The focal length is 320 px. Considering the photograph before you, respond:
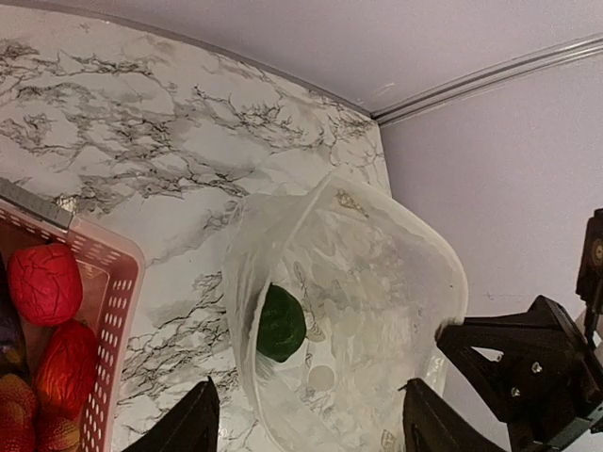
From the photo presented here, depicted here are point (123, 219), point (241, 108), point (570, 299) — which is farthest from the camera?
point (570, 299)

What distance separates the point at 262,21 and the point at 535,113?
54.4 centimetres

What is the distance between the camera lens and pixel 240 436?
32.2cm

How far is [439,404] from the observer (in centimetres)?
7.2

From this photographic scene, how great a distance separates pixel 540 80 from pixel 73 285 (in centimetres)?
80.1

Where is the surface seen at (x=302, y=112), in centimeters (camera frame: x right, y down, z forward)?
(-0.8, -20.2, 51.3)

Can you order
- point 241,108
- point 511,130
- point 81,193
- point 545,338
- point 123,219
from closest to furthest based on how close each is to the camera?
1. point 545,338
2. point 81,193
3. point 123,219
4. point 241,108
5. point 511,130

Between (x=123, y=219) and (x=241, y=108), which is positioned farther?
(x=241, y=108)

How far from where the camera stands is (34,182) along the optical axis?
21.6cm

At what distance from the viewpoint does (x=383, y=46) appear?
1.542ft

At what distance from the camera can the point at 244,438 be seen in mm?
324

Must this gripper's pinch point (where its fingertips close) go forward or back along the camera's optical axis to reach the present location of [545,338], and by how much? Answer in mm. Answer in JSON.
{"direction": "forward", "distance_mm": 46}

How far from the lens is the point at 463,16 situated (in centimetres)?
38.7

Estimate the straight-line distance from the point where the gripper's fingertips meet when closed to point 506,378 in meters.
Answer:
0.14

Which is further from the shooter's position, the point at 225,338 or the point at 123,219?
the point at 225,338

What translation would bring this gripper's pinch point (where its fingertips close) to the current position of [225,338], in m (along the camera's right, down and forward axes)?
(-0.094, 0.068, 0.247)

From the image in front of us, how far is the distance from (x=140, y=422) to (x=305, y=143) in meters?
0.45

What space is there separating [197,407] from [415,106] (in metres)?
0.73

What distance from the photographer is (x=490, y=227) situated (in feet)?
1.90

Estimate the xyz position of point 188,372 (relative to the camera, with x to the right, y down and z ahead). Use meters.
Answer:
(-0.125, 0.148, 0.299)

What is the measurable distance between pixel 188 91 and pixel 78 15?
0.18m

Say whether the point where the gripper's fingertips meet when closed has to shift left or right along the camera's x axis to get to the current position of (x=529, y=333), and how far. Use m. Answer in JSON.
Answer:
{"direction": "right", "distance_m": 0.126}

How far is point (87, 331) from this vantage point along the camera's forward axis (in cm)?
20.6

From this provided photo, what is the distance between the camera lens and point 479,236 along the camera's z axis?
59.5cm

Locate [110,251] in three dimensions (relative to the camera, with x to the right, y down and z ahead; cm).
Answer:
(-14.7, 1.5, 20.6)

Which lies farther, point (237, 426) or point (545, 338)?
point (237, 426)

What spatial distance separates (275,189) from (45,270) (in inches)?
12.36
